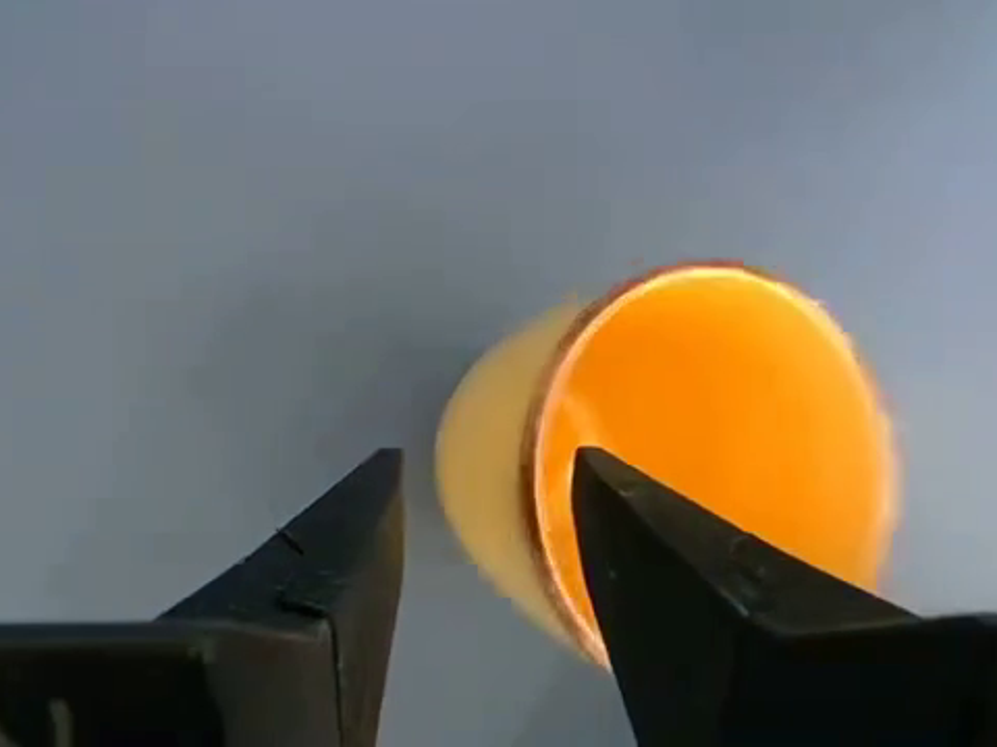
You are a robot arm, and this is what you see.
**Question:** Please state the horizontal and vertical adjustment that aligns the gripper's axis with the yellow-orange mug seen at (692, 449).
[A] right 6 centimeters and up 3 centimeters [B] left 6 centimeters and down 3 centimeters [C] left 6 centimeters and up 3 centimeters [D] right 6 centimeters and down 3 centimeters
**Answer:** [D] right 6 centimeters and down 3 centimeters

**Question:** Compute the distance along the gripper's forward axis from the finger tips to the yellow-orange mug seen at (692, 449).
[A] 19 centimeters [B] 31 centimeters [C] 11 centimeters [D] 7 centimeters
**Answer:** [D] 7 centimeters

